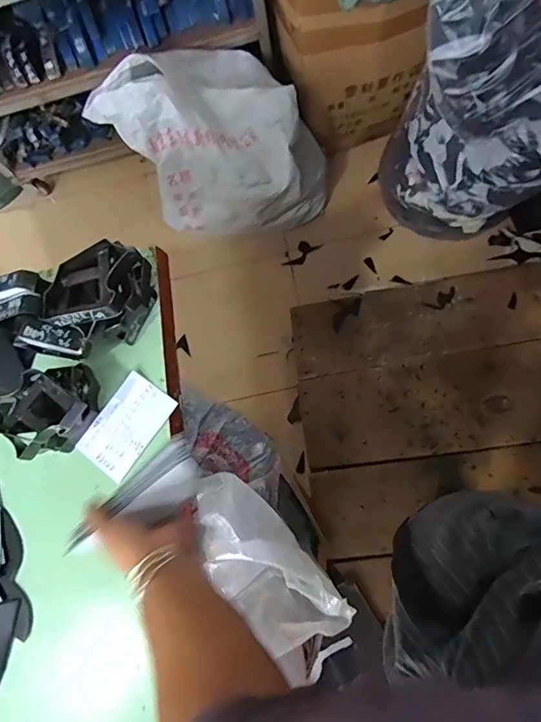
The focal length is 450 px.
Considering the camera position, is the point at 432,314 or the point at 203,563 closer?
the point at 203,563

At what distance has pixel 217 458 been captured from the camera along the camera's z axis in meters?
0.822

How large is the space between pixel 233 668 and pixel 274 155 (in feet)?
4.298

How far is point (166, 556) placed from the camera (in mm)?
424

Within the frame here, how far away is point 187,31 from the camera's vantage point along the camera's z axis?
1344mm

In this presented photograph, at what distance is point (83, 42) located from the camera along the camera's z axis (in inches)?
52.27

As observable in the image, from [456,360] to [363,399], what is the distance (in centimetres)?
28.7

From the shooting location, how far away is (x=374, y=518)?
1193mm

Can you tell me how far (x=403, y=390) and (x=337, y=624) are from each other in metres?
0.698

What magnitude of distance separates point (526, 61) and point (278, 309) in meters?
0.957

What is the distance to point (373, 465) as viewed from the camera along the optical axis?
48.98 inches

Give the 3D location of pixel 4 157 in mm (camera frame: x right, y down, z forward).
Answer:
(-990, -755, 1660)

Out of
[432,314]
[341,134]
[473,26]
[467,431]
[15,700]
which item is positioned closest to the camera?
[15,700]

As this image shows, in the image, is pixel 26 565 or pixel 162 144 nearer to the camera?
pixel 26 565

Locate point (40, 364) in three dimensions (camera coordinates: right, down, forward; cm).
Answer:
(-40.9, 0.6, 79.4)

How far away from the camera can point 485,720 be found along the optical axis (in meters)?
0.169

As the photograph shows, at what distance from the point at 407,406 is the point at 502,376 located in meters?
0.276

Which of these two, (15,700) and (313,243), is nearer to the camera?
(15,700)

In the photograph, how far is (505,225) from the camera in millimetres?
1487

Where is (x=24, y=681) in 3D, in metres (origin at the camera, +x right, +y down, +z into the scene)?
(-0.361, 0.471, 0.656)

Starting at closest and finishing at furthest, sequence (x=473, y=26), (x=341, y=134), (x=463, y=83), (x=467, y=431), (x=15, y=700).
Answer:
(x=15, y=700) < (x=473, y=26) < (x=463, y=83) < (x=467, y=431) < (x=341, y=134)

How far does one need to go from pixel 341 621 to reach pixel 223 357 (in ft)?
3.199

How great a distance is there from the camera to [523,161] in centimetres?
97.2
